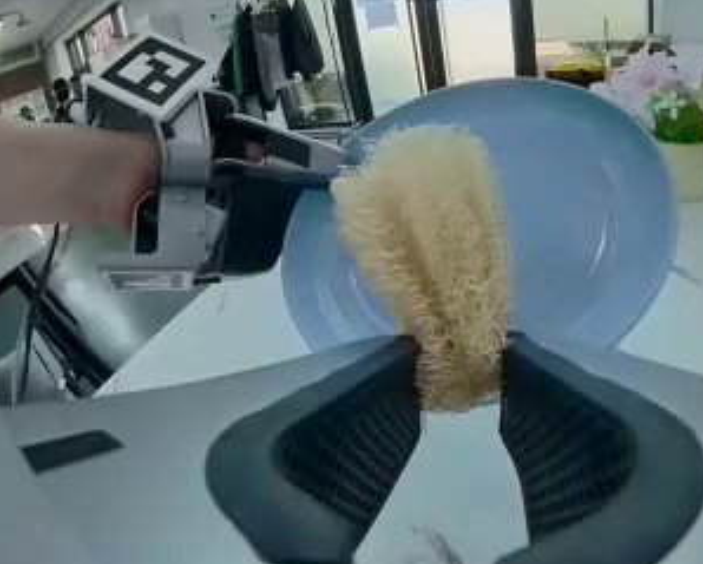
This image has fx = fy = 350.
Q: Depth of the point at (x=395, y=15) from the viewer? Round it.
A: 8ft
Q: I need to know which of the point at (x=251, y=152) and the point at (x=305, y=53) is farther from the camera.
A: the point at (x=305, y=53)
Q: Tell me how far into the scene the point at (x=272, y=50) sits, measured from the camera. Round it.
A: 9ft
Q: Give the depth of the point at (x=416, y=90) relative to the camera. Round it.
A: 9ft
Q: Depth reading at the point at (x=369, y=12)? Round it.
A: 8ft
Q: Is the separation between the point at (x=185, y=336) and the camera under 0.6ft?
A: nope
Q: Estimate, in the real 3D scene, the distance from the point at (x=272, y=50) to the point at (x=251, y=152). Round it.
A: 10ft
